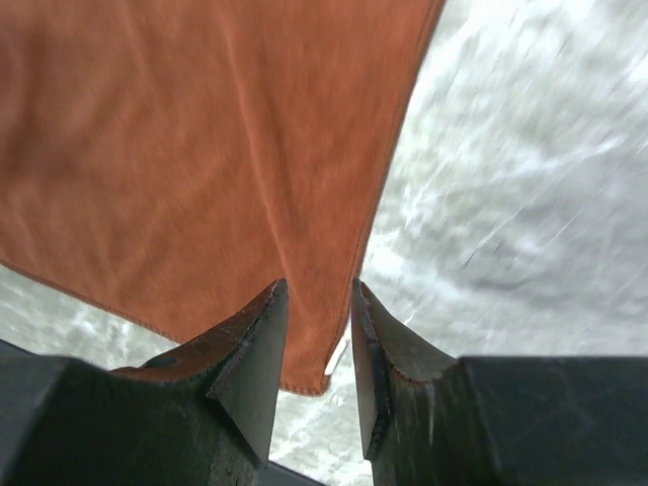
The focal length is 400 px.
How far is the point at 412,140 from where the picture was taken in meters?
0.195

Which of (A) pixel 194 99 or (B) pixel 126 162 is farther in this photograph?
(B) pixel 126 162

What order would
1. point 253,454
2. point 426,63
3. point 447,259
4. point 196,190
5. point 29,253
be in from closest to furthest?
point 253,454, point 426,63, point 447,259, point 196,190, point 29,253

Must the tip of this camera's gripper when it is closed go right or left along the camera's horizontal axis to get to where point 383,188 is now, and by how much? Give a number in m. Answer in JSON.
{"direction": "right", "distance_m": 0.032}

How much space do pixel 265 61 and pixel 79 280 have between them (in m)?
0.201

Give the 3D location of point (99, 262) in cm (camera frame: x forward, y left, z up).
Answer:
(26.5, 15.6, -1.5)

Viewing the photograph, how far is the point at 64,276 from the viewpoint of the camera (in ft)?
0.913

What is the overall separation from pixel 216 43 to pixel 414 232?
0.140 m

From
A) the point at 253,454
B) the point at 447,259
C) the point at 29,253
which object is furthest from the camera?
the point at 29,253

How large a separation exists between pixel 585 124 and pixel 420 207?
0.081 metres

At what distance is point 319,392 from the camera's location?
0.255 metres

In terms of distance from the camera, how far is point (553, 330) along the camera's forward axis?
20.6 centimetres

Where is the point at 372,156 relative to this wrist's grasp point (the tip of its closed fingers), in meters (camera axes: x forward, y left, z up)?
(0.051, -0.025, 0.061)

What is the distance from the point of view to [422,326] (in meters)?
0.224

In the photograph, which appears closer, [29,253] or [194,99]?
[194,99]

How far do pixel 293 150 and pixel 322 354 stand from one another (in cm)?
12.4

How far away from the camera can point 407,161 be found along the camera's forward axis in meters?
0.199

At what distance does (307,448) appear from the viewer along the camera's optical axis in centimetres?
27.3

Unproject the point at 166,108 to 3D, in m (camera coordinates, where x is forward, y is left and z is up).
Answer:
(0.219, 0.092, 0.073)

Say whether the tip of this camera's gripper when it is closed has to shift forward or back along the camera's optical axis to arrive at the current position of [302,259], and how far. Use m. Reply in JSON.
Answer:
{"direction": "forward", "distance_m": 0.078}

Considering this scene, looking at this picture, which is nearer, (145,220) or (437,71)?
(437,71)

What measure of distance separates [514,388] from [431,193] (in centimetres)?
17.6

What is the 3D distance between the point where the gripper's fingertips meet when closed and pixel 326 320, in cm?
9.2

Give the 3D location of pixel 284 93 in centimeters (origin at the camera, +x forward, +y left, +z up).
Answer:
(19.9, 2.4, 7.4)

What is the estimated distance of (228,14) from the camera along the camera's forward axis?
19.4cm

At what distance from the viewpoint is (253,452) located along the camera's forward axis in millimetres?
95

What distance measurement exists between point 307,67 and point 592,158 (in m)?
0.139
